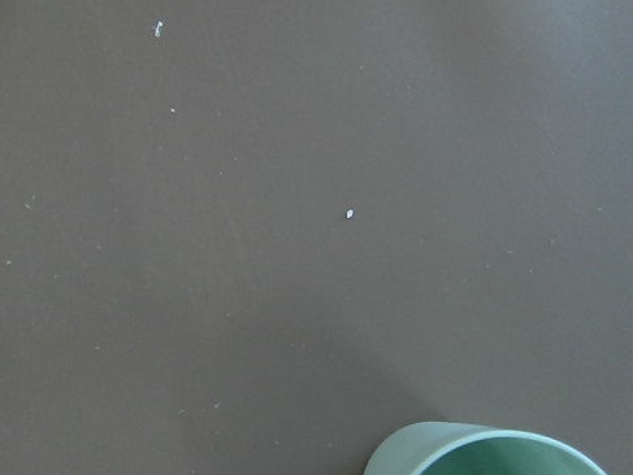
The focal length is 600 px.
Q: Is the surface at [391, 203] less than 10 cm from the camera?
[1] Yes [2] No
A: 2
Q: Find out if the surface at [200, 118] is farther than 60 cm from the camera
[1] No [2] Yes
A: 1
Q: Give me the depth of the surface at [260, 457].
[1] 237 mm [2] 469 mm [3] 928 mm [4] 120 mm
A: 1
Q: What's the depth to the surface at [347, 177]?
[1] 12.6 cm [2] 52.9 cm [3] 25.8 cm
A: 3
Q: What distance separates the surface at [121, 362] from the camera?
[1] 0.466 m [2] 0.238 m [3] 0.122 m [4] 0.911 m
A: 2
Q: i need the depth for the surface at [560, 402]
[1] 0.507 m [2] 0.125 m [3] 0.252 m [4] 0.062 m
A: 3
